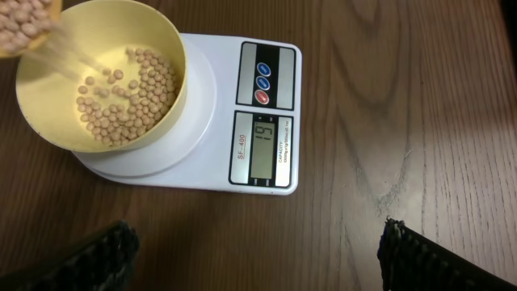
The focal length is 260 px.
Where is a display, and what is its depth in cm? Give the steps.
Pixel: (262, 128)
Edge pixels: (261, 177), (264, 123)
Size in pixels = √((264 - 261)² + (177 - 123)²) = 54 px
Physical size ≈ 5.1 cm
Depth = focal length × physical size / size in pixels = 260 × 5.1 / 54 = 24.6 cm
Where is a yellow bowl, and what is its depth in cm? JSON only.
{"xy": [110, 25], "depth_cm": 21.5}
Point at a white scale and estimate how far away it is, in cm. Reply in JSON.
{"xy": [227, 149], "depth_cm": 23.6}
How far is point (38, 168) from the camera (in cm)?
25.4
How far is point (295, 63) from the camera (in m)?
0.264
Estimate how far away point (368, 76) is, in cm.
27.7
